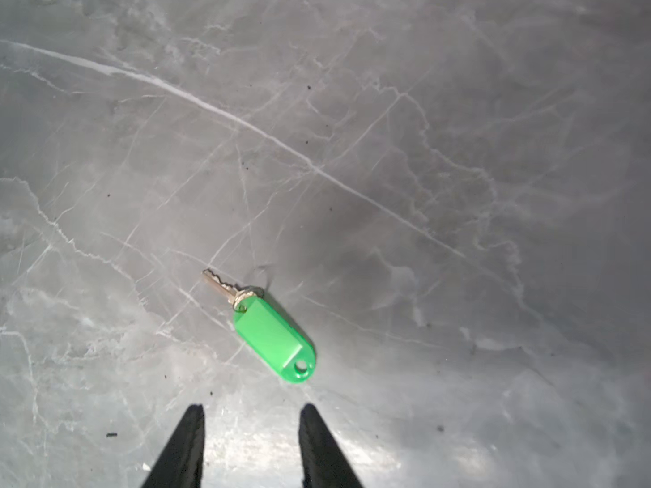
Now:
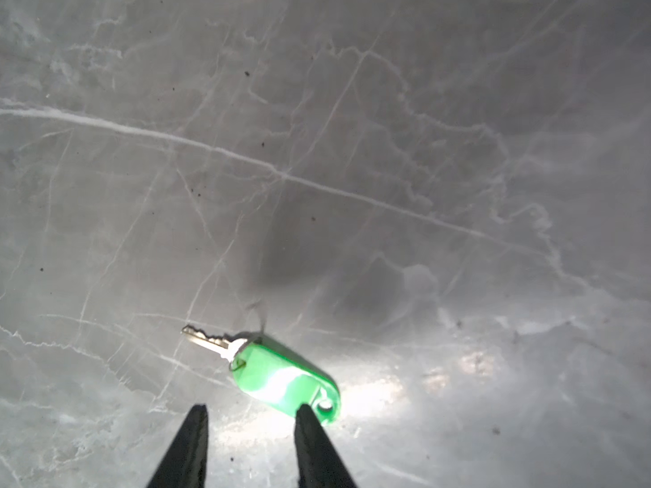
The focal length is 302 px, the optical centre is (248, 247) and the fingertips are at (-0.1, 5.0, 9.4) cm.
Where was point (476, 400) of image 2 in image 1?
[429, 395]
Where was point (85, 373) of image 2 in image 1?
[115, 287]
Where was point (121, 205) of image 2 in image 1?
[185, 161]
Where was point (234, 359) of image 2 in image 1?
[237, 305]
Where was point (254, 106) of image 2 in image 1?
[307, 112]
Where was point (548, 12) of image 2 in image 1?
[548, 97]
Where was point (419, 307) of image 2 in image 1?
[399, 303]
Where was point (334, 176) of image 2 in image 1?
[355, 180]
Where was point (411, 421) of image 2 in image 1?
[370, 399]
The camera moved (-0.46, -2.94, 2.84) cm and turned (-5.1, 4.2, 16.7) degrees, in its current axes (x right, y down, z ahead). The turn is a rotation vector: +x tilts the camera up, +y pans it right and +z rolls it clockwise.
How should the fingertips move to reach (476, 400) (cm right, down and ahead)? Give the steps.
Same point in image 1: (429, 395)
Lens distortion: small
Without the rotation = (429, 395) rotated by (5.1, -4.2, -16.7) degrees = (424, 308)
Disparity in y = 308 - 400 = -92 px
Pixels from centre = 308 - 247 = 61 px
Depth = (focal length × move down - pixels from centre × move ahead) / disparity = (302 × (-2.94) - 61 × 2.84) / (-92) = (-887.88 - 173.24) / (-92) = -1061.12 / (-92) = 11.5 cm
Right of the camera ≈ 8.6 cm
Down from the camera ≈ 5.5 cm
Offset = (right, down, depth) - fingertips = (8.6, 5.5, 11.5) - (-0.1, 5.0, 9.4) = (8.7, 0.5, 2.1) cm
Is that point where the fingertips would close? no
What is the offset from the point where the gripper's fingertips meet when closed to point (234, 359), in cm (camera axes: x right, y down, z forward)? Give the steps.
Same point in image 1: (237, 305)
Lens distortion: small
Without the rotation = (237, 305) rotated by (5.1, -4.2, -16.7) degrees = (228, 282)
Disparity in y = 282 - 359 = -77 px
Pixels from centre = 282 - 247 = 35 px
Depth = (focal length × move down - pixels from centre × move ahead) / disparity = (302 × (-2.94) - 35 × 2.84) / (-77) = (-887.88 - 99.4) / (-77) = -987.28 / (-77) = 12.8 cm
Right of the camera ≈ -0.6 cm
Down from the camera ≈ 4.5 cm
Offset = (right, down, depth) - fingertips = (-0.6, 4.5, 12.8) - (-0.1, 5.0, 9.4) = (-0.5, -0.5, 3.4) cm
Is that point where the fingertips would close? no
